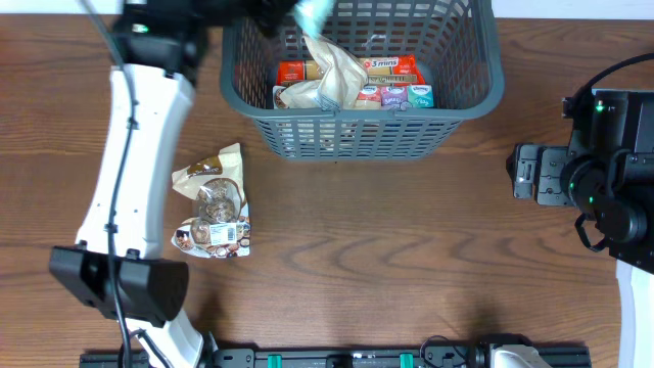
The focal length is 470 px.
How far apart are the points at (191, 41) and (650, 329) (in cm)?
46.7
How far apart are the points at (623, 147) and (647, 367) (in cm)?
17.9
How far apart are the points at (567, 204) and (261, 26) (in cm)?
41.3
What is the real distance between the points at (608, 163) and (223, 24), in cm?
42.0
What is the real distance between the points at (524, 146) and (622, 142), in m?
0.142
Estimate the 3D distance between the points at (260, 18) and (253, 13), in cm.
1.3
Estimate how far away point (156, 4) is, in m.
0.472
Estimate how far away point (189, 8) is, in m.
0.470
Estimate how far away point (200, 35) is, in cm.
47.1
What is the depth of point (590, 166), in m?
0.470
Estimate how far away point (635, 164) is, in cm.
38.9
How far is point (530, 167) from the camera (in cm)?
54.5
